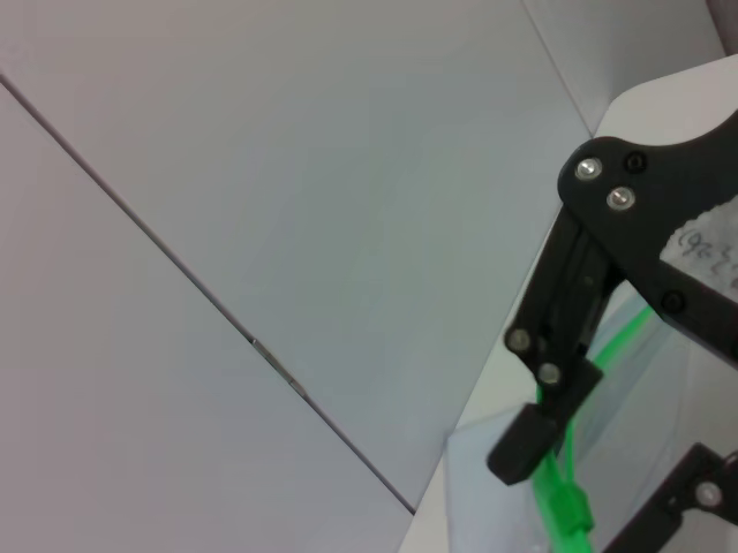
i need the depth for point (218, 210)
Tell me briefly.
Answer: Its depth is about 14.0in.
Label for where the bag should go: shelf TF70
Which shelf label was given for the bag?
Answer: The bag should go to shelf TF70.
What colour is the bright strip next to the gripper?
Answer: Bright green
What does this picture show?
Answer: A black jointed gripper is next to a see-through plastic item with a bright strip, in front of large pale grey panels.
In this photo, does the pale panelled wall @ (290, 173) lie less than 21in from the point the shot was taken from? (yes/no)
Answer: Yes.
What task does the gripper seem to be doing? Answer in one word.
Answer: Grasping
